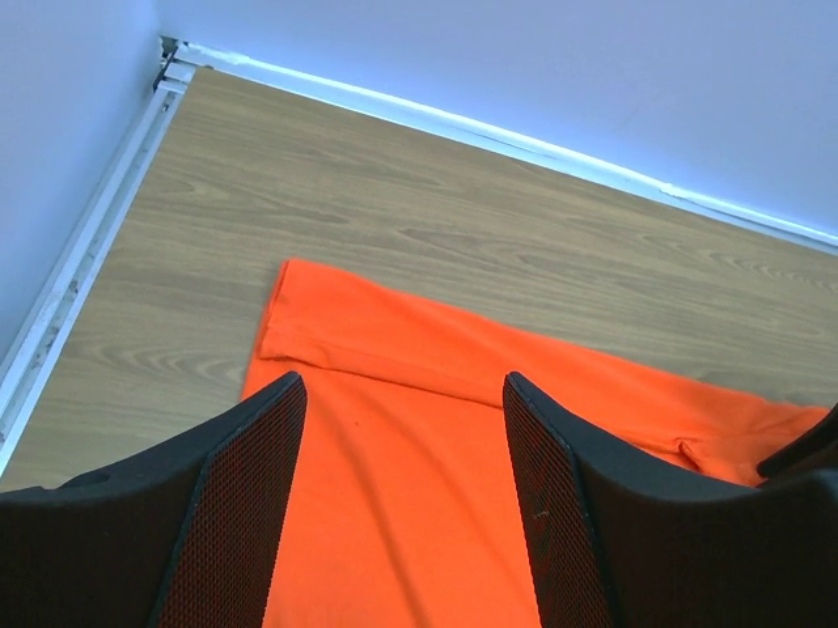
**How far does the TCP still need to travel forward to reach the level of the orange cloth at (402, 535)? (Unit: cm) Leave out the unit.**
2.9

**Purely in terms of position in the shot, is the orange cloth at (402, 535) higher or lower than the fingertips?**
lower

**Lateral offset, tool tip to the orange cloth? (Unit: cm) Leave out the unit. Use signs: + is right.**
-0.9

